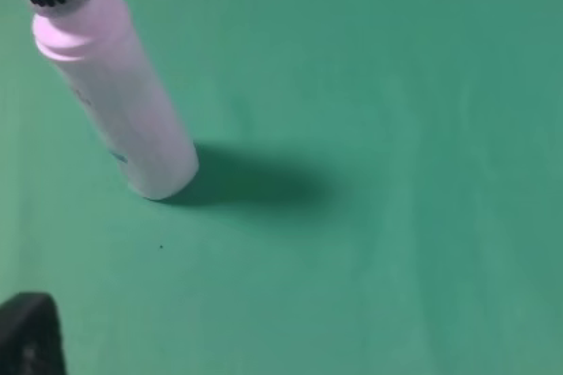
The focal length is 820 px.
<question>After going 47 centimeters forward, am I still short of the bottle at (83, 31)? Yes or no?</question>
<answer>No</answer>
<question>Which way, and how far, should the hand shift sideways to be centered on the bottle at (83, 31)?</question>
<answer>Looks like 11.0 centimeters to the left.</answer>
